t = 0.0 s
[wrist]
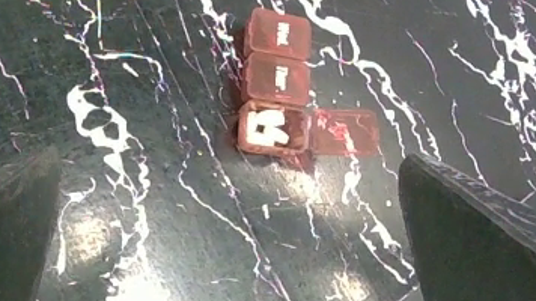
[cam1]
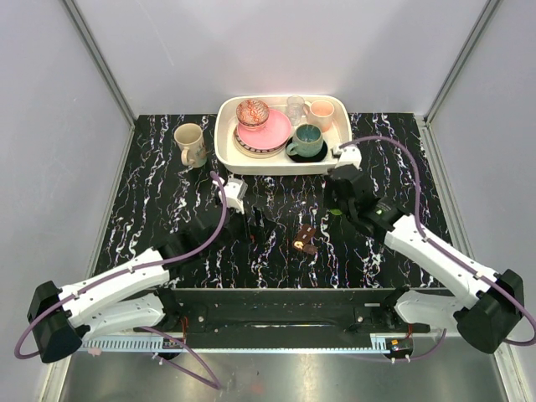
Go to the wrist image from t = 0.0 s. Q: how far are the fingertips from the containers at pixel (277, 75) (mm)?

199 millimeters

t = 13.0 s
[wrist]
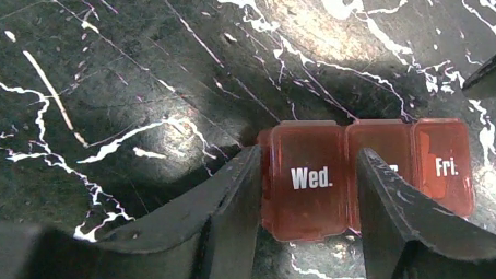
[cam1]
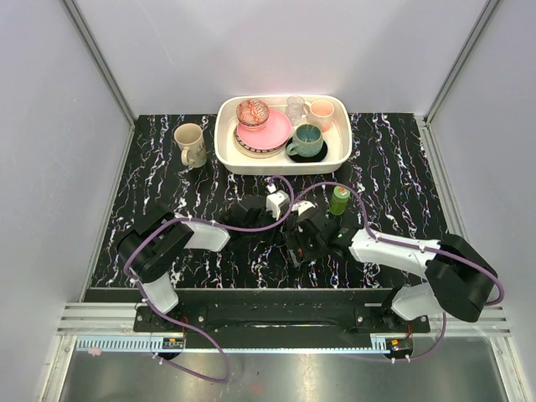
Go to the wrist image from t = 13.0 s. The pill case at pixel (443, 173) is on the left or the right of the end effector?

right

